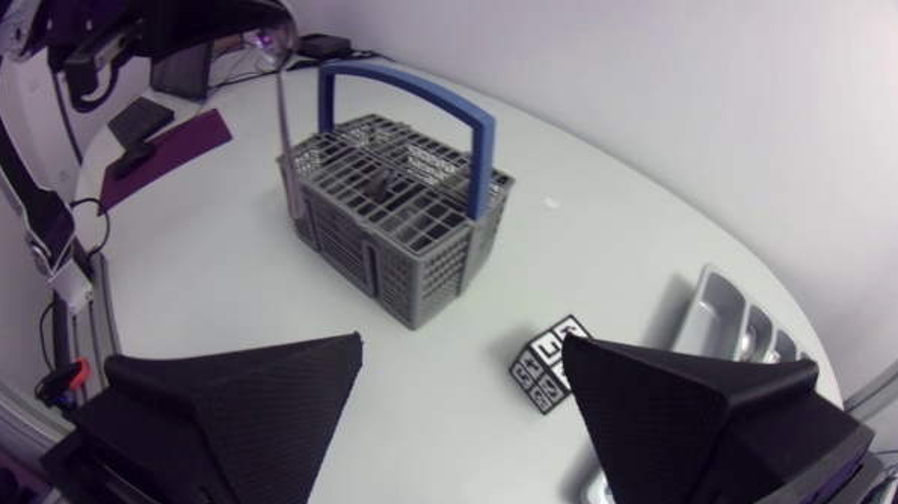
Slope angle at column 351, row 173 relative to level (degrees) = 2
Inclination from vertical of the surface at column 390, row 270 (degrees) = 0
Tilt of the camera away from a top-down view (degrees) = 43
